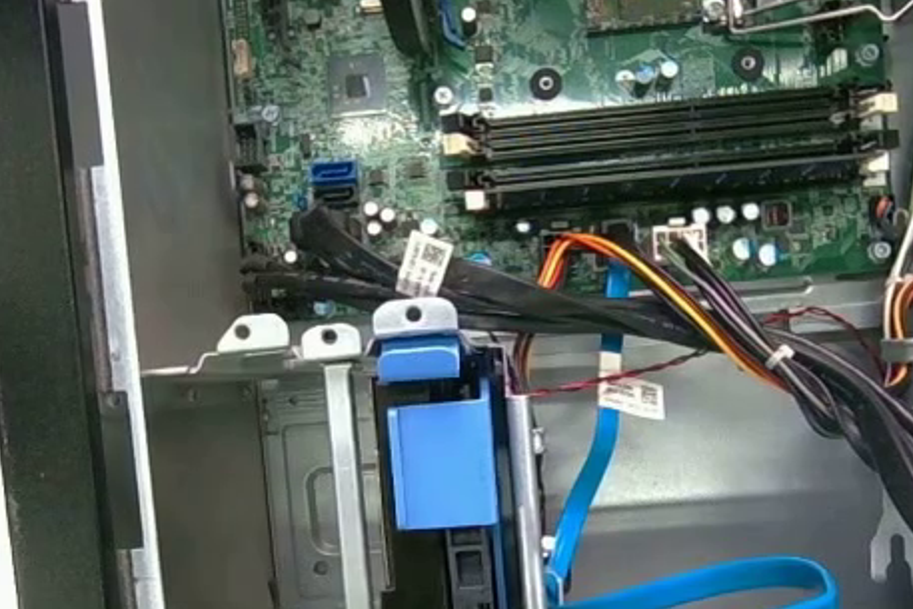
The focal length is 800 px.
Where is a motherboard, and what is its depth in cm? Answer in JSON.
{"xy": [492, 90], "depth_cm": 30.0}
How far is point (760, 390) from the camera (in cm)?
31.9
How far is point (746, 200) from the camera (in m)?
0.292
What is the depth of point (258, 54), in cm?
30.3
